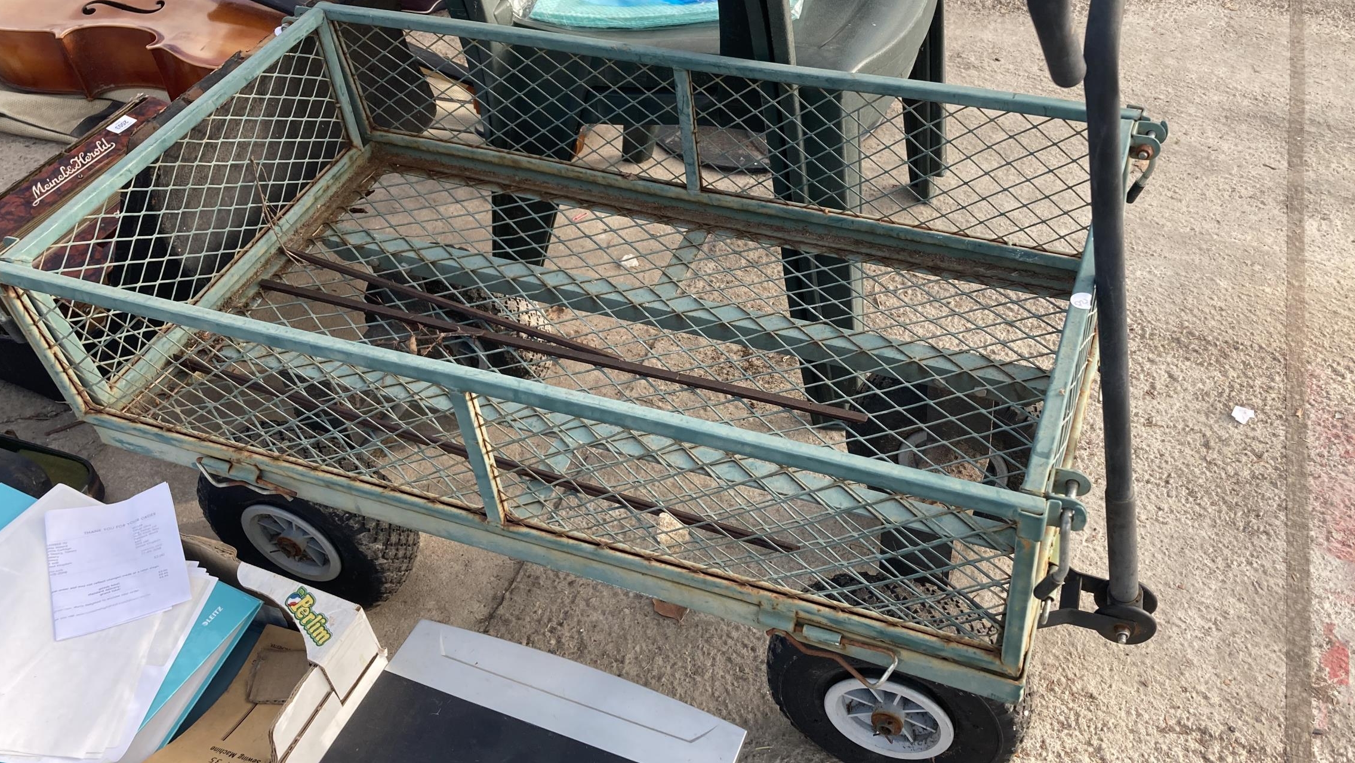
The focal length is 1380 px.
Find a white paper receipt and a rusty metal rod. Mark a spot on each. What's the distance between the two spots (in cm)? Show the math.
White paper receipt: pixel (114, 563), depth ≈ 128.8 cm
Rusty metal rod: pixel (498, 460), depth ≈ 120.5 cm
Gap in the image plane ≈ 38.7 cm
Depth gap = 128.8 - 120.5 = 8.3 cm
Total distance = √(gap in the image plane² + depth gap²) = √(38.7² + 8.3²) = 39.6 cm
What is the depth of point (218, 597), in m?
1.28
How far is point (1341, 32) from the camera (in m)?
1.97
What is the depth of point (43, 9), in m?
1.84
